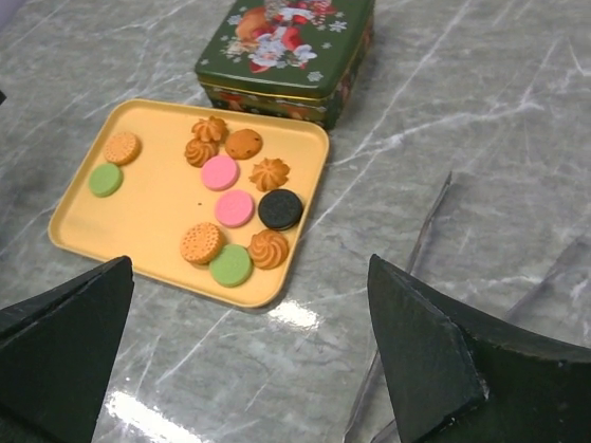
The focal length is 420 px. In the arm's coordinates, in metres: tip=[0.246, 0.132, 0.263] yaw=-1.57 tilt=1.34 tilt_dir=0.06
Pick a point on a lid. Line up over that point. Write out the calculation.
Lid: at (288, 39)
Going straight down, the gripper lands at: (333, 361)
Error right in the picture ≈ -0.018 m
Error up in the picture ≈ 0.335 m
Picture right, in the arm's axes = (cos(yaw), sin(yaw)) = (cos(-1.57), sin(-1.57)) = (0.001, -1.000)
Picture up, in the arm's axes = (-sin(yaw), cos(yaw)) = (1.000, 0.001)
Move = error right × picture right + error up × picture up = -0.018 × (0.001, -1.000) + 0.335 × (1.000, 0.001) = (0.335, 0.018) m
Target = tip + move = (0.246, 0.132) + (0.335, 0.018) = (0.581, 0.150) m
Length of the move = √(0.335² + 0.018²) = 0.335 m
Lined up already (within 0.02 m)? 0.335 ≥ 0.02, so no
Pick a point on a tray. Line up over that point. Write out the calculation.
Tray: at (140, 223)
Going straight down, the gripper lands at: (333, 361)
Error right in the picture ≈ -0.212 m
Error up in the picture ≈ 0.159 m
Picture right, in the arm's axes = (cos(yaw), sin(yaw)) = (cos(-1.57), sin(-1.57)) = (0.001, -1.000)
Picture up, in the arm's axes = (-sin(yaw), cos(yaw)) = (1.000, 0.001)
Move = error right × picture right + error up × picture up = -0.212 × (0.001, -1.000) + 0.159 × (1.000, 0.001) = (0.159, 0.212) m
Target = tip + move = (0.246, 0.132) + (0.159, 0.212) = (0.405, 0.344) m
Length of the move = √(0.159² + 0.212²) = 0.265 m
Lined up already (within 0.02 m)? 0.265 ≥ 0.02, so no
